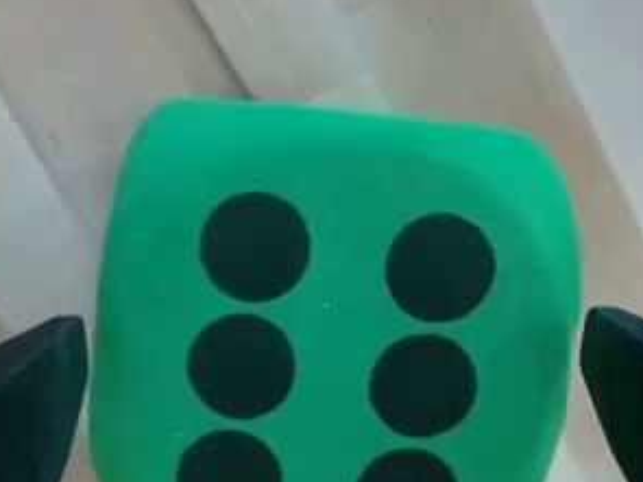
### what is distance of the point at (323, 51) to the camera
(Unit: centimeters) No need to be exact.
18 centimeters

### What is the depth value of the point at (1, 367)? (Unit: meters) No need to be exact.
0.08 meters

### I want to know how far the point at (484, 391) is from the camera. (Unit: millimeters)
111 millimeters

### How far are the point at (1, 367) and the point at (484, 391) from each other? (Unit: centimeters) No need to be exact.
7 centimeters

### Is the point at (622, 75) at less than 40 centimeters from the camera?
Yes

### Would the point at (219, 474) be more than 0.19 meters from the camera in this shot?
No

